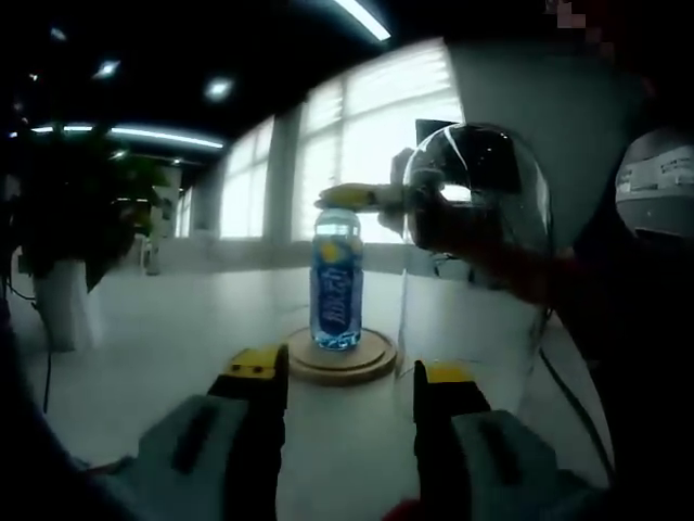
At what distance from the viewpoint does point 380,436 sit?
14.8 cm

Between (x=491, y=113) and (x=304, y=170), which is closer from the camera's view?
(x=491, y=113)

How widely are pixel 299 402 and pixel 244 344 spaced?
167 millimetres

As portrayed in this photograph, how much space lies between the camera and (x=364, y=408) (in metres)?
0.189

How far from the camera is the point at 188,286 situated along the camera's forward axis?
66.8cm

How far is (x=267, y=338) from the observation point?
35.2 cm

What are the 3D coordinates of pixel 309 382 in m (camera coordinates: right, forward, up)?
(-0.050, 0.233, -0.148)

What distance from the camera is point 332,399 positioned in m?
0.202

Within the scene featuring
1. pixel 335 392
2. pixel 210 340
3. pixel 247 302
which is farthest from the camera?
pixel 247 302

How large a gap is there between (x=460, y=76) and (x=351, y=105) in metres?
1.069

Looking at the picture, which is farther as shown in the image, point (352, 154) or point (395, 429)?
point (352, 154)

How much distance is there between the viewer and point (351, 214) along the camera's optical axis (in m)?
0.290

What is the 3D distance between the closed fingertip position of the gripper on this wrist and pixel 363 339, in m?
0.225

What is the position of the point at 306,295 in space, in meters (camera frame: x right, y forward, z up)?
(-0.144, 0.695, -0.130)

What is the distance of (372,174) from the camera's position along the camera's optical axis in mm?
1789

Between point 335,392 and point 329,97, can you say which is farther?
point 329,97

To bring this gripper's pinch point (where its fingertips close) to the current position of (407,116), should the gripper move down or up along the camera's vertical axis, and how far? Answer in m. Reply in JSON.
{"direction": "up", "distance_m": 1.122}

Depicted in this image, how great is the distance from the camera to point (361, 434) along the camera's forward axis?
0.151 m

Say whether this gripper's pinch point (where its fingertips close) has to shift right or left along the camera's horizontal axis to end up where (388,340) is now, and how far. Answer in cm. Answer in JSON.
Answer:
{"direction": "right", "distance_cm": 5.7}

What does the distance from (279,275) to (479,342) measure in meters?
0.912

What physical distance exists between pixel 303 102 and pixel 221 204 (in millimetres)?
2488

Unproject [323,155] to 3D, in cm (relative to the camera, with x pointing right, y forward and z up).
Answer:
(-29.1, 213.7, 96.9)

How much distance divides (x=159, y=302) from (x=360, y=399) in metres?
0.562

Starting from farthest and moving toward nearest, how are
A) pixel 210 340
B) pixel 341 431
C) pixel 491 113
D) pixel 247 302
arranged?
pixel 491 113 → pixel 247 302 → pixel 210 340 → pixel 341 431

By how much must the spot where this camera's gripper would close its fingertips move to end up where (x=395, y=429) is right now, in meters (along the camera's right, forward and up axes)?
(0.039, 0.032, -0.103)

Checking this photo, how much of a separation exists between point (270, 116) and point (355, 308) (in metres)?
3.439

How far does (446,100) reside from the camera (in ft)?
4.332
